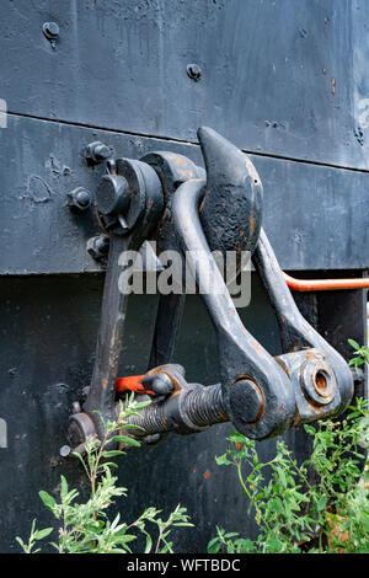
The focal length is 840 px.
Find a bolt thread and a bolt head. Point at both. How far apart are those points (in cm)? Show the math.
Bolt thread: at (206, 406), depth ≈ 112.6 cm
Bolt head: at (112, 196), depth ≈ 121.5 cm
Difference across the image ≈ 32.1 cm
Depth difference = 121.5 − 112.6 = 8.9 cm
Straight-line distance = √(difference across the image² + depth difference²) = √(32.1² + 8.9²) = 33.3 cm
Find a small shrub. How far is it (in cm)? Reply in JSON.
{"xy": [102, 496], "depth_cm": 101.0}
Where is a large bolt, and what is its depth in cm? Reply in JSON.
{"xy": [246, 401], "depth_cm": 103.7}
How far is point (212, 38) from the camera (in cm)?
150.7
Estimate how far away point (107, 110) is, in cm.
133.7
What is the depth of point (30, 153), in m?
1.223
